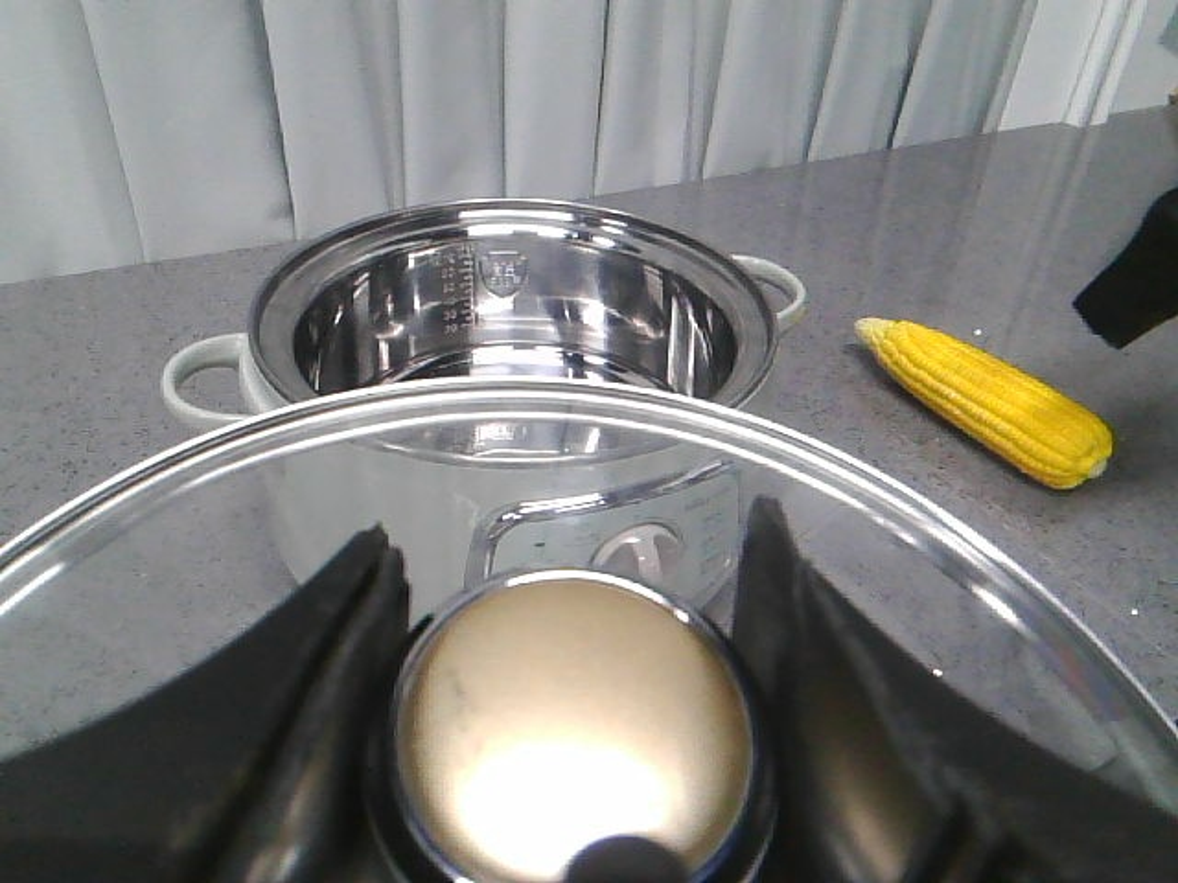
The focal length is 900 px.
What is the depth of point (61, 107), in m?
0.620
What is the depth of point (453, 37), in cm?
73.0
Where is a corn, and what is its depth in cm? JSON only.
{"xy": [1044, 433], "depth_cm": 52.0}
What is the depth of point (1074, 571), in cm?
48.0
